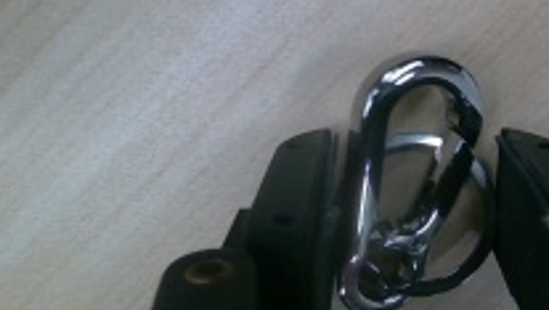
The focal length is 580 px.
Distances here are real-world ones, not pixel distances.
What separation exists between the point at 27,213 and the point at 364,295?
2.66 inches

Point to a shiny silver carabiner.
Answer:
(409, 173)

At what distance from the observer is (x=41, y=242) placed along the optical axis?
0.118 metres

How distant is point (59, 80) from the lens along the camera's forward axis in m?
0.114

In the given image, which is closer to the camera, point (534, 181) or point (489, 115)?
point (534, 181)

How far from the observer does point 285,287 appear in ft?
0.237

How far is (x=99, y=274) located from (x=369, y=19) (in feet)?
0.234

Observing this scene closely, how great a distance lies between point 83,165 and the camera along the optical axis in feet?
0.379

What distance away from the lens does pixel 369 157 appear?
87mm

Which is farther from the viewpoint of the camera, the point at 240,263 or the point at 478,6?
the point at 478,6

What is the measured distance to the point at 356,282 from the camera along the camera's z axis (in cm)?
8.9

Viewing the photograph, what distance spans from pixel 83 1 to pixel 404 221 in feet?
0.234

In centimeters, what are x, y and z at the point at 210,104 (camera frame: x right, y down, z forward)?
(-1.1, -1.0, 11.1)

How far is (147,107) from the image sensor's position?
113mm

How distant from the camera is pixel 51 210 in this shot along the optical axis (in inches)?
4.61

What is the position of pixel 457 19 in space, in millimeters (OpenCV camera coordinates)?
(34, -26, 104)

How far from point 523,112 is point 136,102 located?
74mm
